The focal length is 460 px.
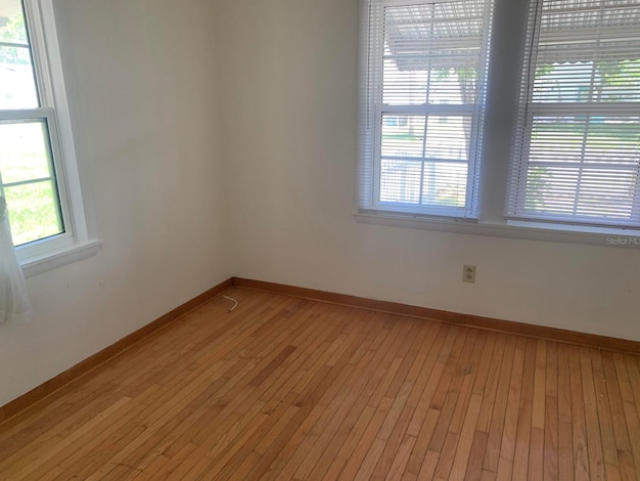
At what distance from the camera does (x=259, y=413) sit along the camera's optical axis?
2.20 metres

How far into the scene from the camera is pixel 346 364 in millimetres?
2616

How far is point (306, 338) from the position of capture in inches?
115

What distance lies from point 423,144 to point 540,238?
0.89 metres

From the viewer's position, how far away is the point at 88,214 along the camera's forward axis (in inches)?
96.1

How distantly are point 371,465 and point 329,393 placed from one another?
0.52 metres

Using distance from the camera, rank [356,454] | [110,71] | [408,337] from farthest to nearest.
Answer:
[408,337] → [110,71] → [356,454]

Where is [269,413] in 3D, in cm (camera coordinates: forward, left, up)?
(220, 24, -83)

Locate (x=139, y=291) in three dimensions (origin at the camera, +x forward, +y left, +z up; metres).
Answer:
(2.83, 1.11, -0.31)

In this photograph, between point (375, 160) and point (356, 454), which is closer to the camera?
point (356, 454)

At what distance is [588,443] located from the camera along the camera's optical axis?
2007 millimetres

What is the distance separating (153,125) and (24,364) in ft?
4.85

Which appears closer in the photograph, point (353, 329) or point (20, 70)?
point (20, 70)

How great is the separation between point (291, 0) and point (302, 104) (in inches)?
25.5

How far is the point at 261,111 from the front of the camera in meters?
3.26

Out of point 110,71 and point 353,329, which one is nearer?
point 110,71

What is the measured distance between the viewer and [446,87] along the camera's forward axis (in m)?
2.74

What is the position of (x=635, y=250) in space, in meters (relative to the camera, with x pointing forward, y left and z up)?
(2.59, -1.76, -0.05)

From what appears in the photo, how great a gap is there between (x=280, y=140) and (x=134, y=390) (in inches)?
72.9

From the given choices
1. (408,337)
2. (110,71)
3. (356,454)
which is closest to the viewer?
(356,454)

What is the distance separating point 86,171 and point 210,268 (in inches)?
50.3

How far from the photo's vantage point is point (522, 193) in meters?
2.75

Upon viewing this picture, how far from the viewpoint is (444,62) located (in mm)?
2708
